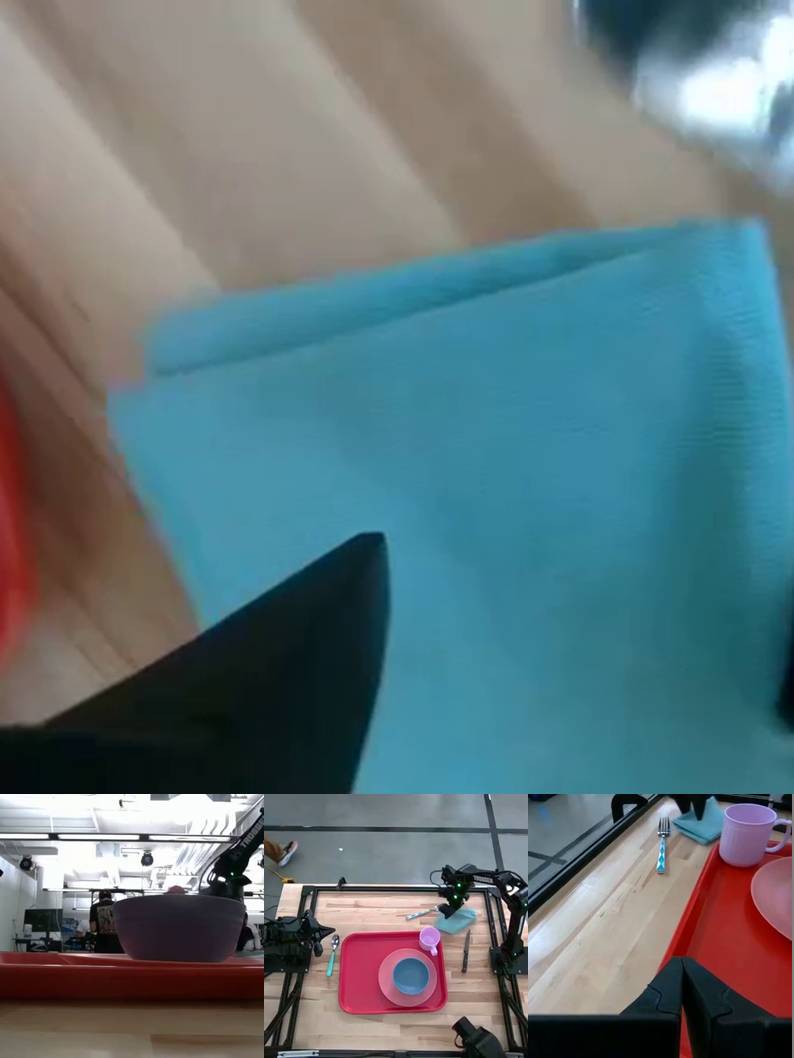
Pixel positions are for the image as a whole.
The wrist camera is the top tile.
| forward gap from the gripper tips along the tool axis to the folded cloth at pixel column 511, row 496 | 0.008 metres |
